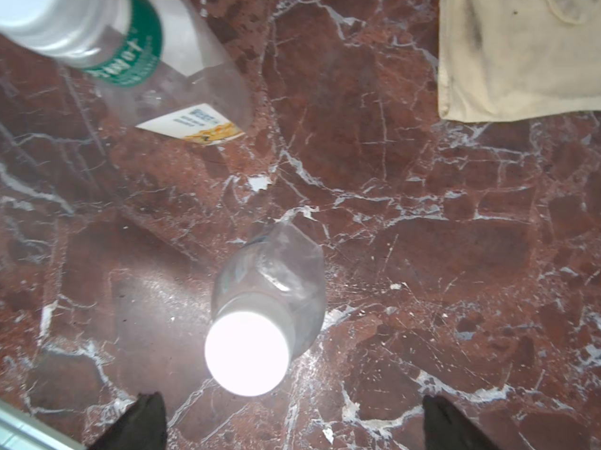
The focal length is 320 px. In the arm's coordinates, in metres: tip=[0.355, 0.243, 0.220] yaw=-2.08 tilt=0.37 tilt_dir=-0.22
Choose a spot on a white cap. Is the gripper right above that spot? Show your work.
White cap: pixel (251, 337)
Where the gripper would land: (317, 257)
Error right in the image ≈ -0.023 m
Error up in the image ≈ 0.001 m
Image right, in the arm's axes = (cos(yaw), sin(yaw)) = (cos(-2.08), sin(-2.08)) = (-0.487, -0.873)
Image up, in the arm's axes = (-sin(yaw), cos(yaw)) = (0.873, -0.487)
Move = error right * image right + error up * image up = -0.023 * (-0.487, -0.873) + 0.001 * (0.873, -0.487) = (0.012, 0.020) m
New position = tip + move = (0.355, 0.243) + (0.012, 0.020) = (0.367, 0.263) m
Length of the move = sqrt(0.012^2 + 0.020^2) = 0.023 m
Lined up (within 0.02 m)? 0.023 >= 0.02, so no
